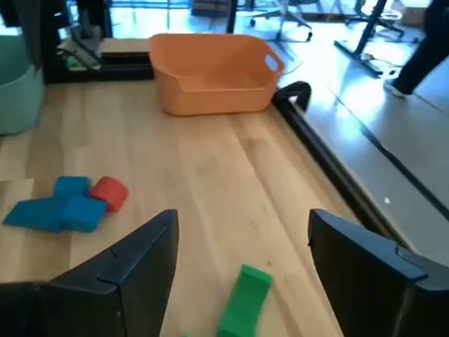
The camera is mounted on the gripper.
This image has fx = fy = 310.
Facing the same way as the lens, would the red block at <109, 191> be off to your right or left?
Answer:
left
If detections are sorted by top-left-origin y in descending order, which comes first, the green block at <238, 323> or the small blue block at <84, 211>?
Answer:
the green block
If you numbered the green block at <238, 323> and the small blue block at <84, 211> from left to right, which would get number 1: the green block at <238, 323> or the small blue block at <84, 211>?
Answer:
the small blue block
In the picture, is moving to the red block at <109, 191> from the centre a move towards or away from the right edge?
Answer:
away from
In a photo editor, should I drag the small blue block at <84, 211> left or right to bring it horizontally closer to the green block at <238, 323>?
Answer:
right
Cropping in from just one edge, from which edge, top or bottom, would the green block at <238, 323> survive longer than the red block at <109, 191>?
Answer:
top
